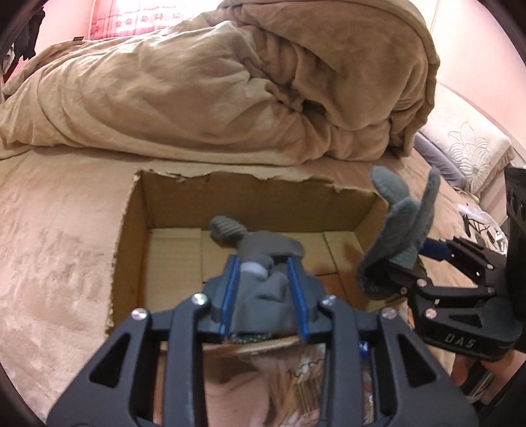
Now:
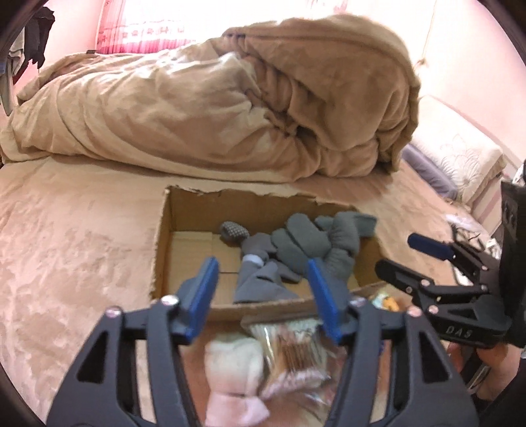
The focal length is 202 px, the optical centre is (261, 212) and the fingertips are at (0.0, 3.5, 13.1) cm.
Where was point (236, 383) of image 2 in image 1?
out of view
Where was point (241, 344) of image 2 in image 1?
[240, 384]
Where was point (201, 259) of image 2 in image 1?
[188, 263]
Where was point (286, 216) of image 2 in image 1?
[296, 207]
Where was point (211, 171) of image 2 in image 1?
[202, 153]
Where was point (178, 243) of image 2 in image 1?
[158, 243]
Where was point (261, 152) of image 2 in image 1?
[262, 130]
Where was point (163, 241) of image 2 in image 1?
[134, 243]
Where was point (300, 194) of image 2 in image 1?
[314, 178]
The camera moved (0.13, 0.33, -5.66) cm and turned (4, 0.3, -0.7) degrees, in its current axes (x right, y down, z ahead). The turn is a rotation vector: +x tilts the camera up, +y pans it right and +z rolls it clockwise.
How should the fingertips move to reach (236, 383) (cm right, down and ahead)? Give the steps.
In image 1: out of view, so can't triangulate
Depth by eye: about 11.3 cm
Right of the camera: about -1.9 cm
Down from the camera: about 13.1 cm
From the fingertips = (right, down, depth) - fingertips = (-1.9, 13.1, 11.3) - (0.0, 3.5, 13.1) = (-1.9, 9.6, -1.8) cm
If I closed now, would that point be between the fingertips? no
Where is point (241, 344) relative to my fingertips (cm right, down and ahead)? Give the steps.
In image 1: (240, 384)
Lens distortion: too large to triangulate
Depth by eye: about 13.7 cm
Right of the camera: about -1.6 cm
Down from the camera: about 10.6 cm
From the fingertips = (right, down, depth) - fingertips = (-1.6, 10.6, 13.7) - (0.0, 3.5, 13.1) = (-1.6, 7.1, 0.6) cm
If I closed now, would that point be between the fingertips? no
